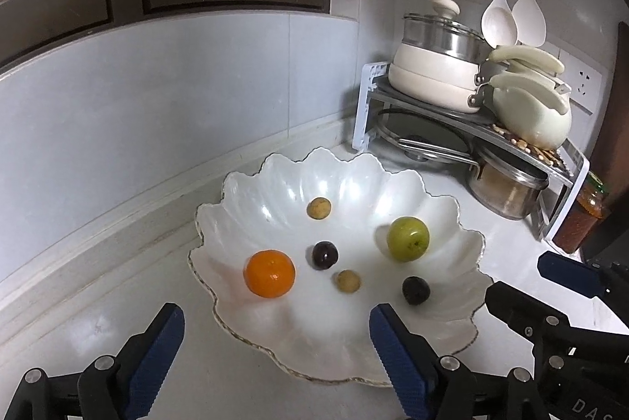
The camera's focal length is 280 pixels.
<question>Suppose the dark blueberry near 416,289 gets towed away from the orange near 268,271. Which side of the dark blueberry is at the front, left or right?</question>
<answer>right</answer>
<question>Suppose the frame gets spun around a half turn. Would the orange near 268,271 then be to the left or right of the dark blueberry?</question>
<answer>right</answer>
